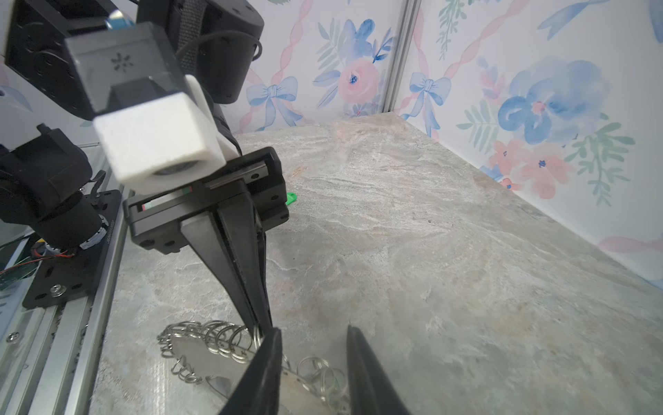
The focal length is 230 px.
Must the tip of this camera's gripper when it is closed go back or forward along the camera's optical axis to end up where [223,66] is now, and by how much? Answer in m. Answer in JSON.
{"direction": "forward", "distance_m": 0.068}

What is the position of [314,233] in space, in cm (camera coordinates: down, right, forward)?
(4.1, 0.1, 37.8)

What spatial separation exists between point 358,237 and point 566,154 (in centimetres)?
40.5

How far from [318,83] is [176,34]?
58.0cm

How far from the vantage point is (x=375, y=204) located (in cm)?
43.4

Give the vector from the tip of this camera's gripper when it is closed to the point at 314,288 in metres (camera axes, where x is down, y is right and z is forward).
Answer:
(0.052, 0.002, 0.216)

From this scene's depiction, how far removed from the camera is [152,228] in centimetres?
13.7

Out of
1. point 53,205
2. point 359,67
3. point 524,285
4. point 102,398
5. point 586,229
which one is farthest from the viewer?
point 359,67

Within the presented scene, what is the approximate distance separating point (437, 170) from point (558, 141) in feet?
0.65

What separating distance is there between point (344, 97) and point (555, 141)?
505 mm

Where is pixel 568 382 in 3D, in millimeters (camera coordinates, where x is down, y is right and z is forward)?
(174, 271, 248)

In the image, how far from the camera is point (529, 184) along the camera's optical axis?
1.555 feet

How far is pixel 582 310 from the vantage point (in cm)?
30.6

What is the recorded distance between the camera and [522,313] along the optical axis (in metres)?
0.30

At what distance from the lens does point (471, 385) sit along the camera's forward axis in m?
0.24

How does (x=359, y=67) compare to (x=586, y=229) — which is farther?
(x=359, y=67)

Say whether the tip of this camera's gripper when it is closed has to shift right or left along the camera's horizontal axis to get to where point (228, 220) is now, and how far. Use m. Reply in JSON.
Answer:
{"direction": "left", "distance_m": 0.051}

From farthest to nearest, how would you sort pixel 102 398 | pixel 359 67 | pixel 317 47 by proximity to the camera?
pixel 359 67
pixel 317 47
pixel 102 398

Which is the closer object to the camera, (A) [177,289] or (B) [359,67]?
(A) [177,289]

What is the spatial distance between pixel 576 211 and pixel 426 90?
0.42 meters

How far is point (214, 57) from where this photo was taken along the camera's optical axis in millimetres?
157

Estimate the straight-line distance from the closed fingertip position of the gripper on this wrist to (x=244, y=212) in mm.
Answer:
81

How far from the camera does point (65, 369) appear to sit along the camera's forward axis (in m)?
0.24

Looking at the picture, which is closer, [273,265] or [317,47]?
[273,265]

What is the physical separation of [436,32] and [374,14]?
6.51 inches

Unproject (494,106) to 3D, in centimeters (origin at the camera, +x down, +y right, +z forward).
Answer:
(-20.4, 39.3, 50.5)

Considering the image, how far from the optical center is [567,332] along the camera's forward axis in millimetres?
285
